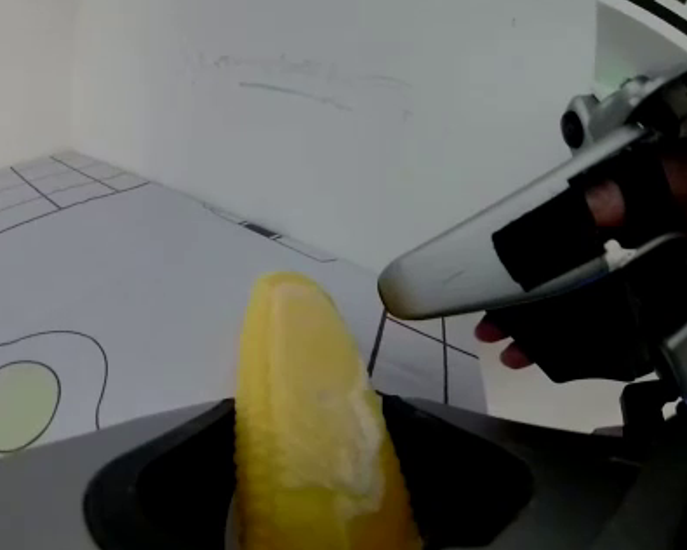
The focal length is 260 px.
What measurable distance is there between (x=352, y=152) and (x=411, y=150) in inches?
1.83

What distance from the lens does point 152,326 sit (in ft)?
0.378

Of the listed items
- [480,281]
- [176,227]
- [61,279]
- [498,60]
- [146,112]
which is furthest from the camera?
[146,112]

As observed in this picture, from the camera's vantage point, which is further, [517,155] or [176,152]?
[176,152]

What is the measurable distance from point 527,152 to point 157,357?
0.897 feet

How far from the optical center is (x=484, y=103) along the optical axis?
16.5cm

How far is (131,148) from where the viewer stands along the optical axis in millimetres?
244

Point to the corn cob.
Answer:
(312, 477)

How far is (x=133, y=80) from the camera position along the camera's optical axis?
0.673ft

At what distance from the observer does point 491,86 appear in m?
0.159

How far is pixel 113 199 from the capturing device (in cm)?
19.8

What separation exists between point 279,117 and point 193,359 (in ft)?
0.657

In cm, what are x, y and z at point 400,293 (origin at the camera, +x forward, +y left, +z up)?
(8.9, -2.0, -0.6)

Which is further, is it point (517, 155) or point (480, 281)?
point (517, 155)

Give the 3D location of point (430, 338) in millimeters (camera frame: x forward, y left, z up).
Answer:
(187, -64, -46)

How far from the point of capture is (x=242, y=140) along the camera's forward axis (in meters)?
0.216

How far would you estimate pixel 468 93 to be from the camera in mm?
165

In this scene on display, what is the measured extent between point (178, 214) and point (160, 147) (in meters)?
0.105
